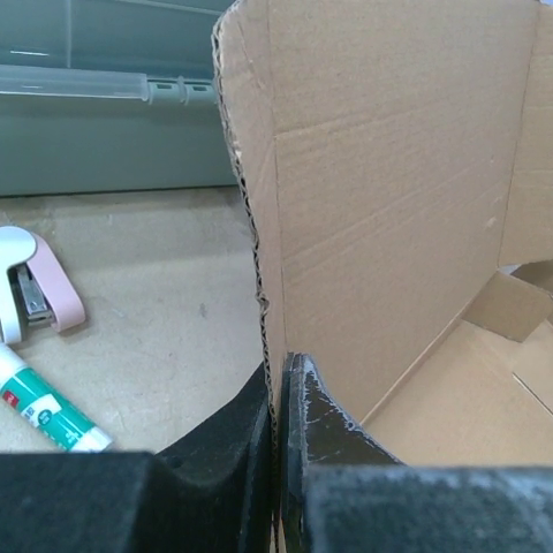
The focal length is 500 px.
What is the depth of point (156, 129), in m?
0.303
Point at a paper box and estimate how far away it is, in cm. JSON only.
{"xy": [415, 110], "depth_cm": 19.5}
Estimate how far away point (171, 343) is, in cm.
31.2
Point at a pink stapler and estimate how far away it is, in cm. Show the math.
Position in the image: (35, 296)
Edges: (19, 227), (42, 322)
Size in pixels = √((42 - 19)² + (322 - 227)²) = 98 px
Real size ≈ 5.8 cm
Distance = focal length × real size / size in pixels = 500 × 5.8 / 98 = 29.6 cm
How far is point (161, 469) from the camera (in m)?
0.040
